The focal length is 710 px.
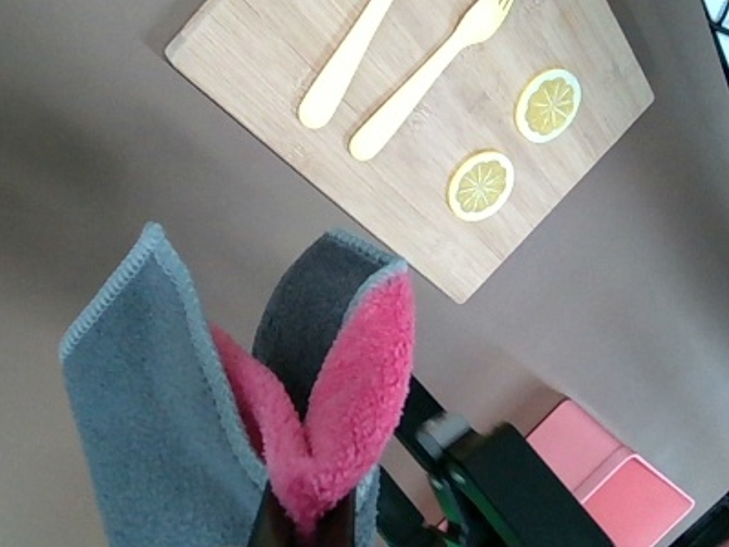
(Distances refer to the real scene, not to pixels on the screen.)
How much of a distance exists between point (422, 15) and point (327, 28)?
6.8 cm

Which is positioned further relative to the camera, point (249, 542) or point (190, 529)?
point (190, 529)

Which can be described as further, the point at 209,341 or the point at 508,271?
the point at 508,271

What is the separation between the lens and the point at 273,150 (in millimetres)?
461

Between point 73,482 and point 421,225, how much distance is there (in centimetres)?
32.9

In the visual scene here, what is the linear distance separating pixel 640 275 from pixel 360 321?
2.069 feet

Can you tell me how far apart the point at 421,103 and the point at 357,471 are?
1.242ft

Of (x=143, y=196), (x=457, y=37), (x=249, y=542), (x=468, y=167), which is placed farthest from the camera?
(x=468, y=167)

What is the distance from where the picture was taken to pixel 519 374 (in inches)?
28.75

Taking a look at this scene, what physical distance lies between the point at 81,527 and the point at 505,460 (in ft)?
1.321

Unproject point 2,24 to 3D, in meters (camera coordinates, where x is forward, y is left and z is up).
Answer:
(0.352, 0.185, 0.127)

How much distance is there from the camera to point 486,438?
318mm

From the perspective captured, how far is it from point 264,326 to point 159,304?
1.66 inches

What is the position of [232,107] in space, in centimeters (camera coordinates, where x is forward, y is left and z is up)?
(42.7, 8.0, 10.1)

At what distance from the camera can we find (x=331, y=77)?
442 millimetres

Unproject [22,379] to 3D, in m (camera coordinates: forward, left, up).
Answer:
(0.468, 0.228, -0.070)

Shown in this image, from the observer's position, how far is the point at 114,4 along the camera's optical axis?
1.220ft

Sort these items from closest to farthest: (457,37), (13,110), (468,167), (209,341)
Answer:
(209,341) → (13,110) → (457,37) → (468,167)

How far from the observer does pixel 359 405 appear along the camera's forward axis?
15.6 centimetres

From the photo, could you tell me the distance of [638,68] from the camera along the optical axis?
1.875 ft

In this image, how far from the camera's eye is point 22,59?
0.366m

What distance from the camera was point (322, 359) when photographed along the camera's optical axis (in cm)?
19.5
